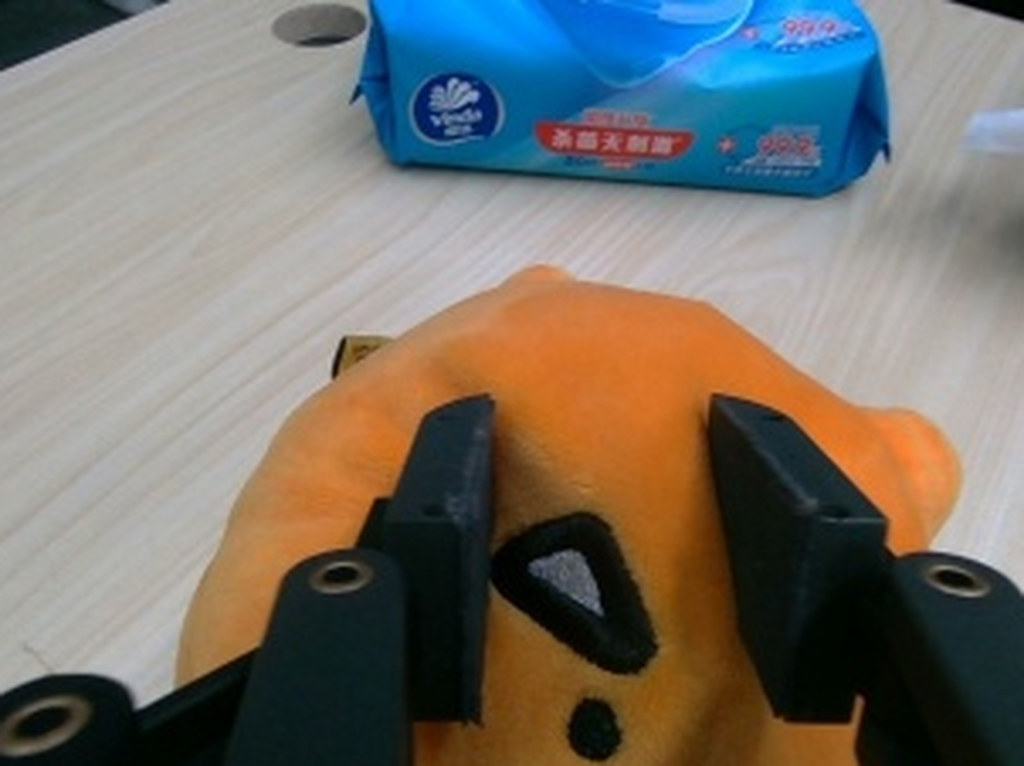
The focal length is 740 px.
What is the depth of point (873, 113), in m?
0.284
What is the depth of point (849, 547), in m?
0.073
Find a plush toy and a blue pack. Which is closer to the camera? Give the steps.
Plush toy: pixel (628, 723), depth ≈ 8.7 cm
Blue pack: pixel (662, 93), depth ≈ 26.9 cm
Depths: 8.7 < 26.9
Answer: plush toy
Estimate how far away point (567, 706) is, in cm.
8.7
